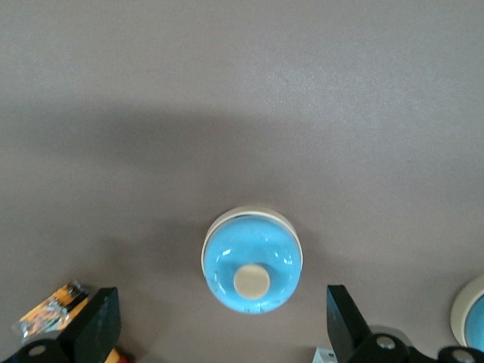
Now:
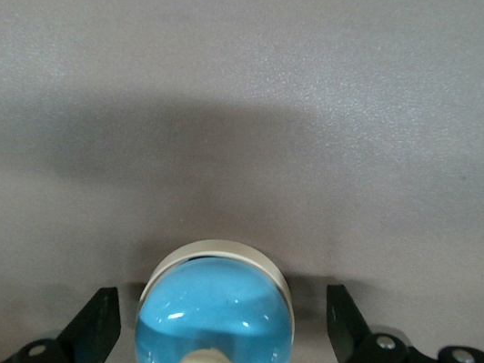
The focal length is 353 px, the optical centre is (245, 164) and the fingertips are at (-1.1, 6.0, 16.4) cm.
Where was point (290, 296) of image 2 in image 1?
[300, 241]
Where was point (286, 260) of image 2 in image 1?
[297, 219]
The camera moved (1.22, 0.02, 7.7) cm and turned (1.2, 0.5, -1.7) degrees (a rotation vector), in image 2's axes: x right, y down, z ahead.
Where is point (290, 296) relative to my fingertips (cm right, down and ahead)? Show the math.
In image 1: (300, 241)
Lens distortion: small
With the camera's turn undone = (300, 241) rotated by (-1.2, -0.5, 1.7) degrees = (295, 250)
Parallax in y = 250 - 296 = -46 px
Pixels from centre = 250 - 164 = 86 px
Depth = (focal length * move down - pixels from centre * move ahead) / parallax = (353 * 0.02 - 86 * 7.7) / (-46) = (7.06 - 662.2) / (-46) = -655.14 / (-46) = 14.2 cm
Right of the camera = (x - centre x) * depth / focal length = (290 - 245) * 14.2 / 353 = 1.8 cm
Down from the camera = (y - centre y) * depth / focal length = (296 - 164) * 14.2 / 353 = 5.3 cm
From the fingertips = (right, down, depth) - fingertips = (1.8, 5.3, 14.2) - (-1.1, 6.0, 16.4) = (2.9, -0.7, -2.2) cm
Between the fingers? maybe
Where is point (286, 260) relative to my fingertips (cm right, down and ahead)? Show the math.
In image 1: (297, 219)
Lens distortion: small
With the camera's turn undone = (297, 219) rotated by (-1.2, -0.5, 1.7) degrees = (292, 228)
Parallax in y = 228 - 260 = -32 px
Pixels from centre = 228 - 164 = 64 px
Depth = (focal length * move down - pixels from centre * move ahead) / parallax = (353 * 0.02 - 64 * 7.7) / (-32) = (7.06 - 492.8) / (-32) = -485.74 / (-32) = 15.2 cm
Right of the camera = (x - centre x) * depth / focal length = (286 - 245) * 15.2 / 353 = 1.8 cm
Down from the camera = (y - centre y) * depth / focal length = (260 - 164) * 15.2 / 353 = 4.1 cm
From the fingertips = (right, down, depth) - fingertips = (1.8, 4.1, 15.2) - (-1.1, 6.0, 16.4) = (2.9, -1.9, -1.2) cm
Between the fingers? no
